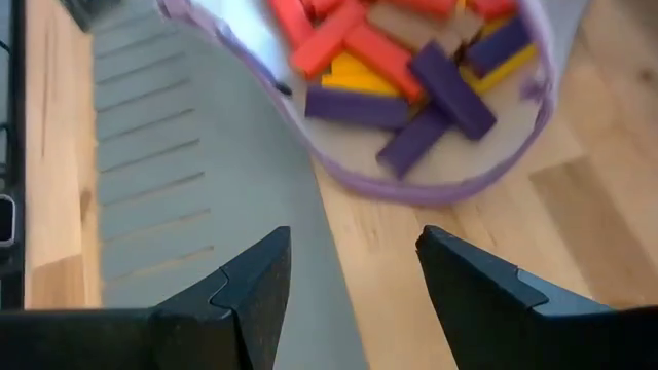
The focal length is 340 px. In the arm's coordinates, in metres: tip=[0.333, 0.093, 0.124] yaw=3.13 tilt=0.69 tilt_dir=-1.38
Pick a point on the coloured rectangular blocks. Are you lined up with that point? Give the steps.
Coloured rectangular blocks: pixel (409, 79)
Where the gripper would land, going straight down: (377, 271)
Error right in the picture: about 0.030 m
Error up in the picture: about 0.132 m
Picture right, in the arm's axes = (cos(yaw), sin(yaw)) = (cos(3.13), sin(3.13)) = (-1.000, 0.012)
Picture up, in the arm's axes = (-sin(yaw), cos(yaw)) = (-0.012, -1.000)
Move = error right * picture right + error up * picture up = 0.030 * (-1.000, 0.012) + 0.132 * (-0.012, -1.000) = (-0.032, -0.132) m
Goal = tip + move = (0.333, 0.093) + (-0.032, -0.132) = (0.301, -0.039) m
Distance to move = sqrt((-0.032)^2 + (-0.132)^2) = 0.136 m
Lined up (within 0.02 m)? 0.136 >= 0.02, so no
